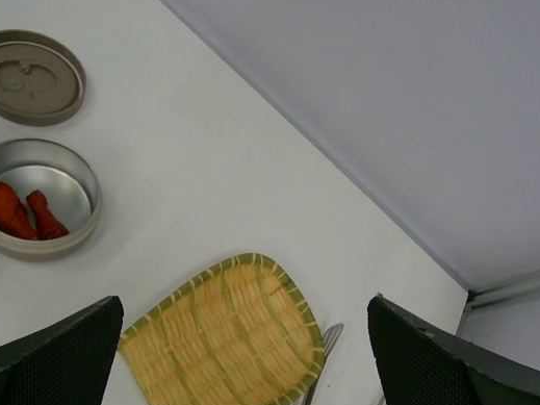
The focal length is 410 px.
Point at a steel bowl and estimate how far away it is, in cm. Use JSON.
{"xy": [29, 165], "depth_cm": 40.9}
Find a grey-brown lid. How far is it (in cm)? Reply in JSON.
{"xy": [27, 76], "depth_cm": 45.6}
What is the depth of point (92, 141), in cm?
46.9
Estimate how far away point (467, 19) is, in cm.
42.7
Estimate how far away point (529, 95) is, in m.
0.447
